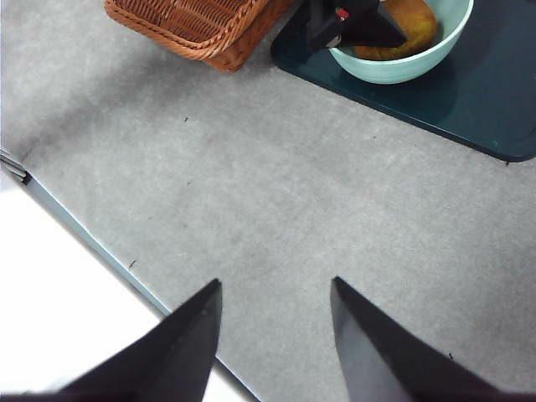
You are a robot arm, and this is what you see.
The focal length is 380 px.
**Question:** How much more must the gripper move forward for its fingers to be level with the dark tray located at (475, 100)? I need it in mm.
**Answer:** Roughly 218 millimetres

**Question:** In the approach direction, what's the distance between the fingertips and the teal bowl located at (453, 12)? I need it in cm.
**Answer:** Roughly 24.1 centimetres

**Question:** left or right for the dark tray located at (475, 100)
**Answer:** Right

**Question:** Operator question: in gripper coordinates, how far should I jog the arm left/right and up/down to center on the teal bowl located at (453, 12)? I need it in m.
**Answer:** Right 0.146 metres / up 0.103 metres

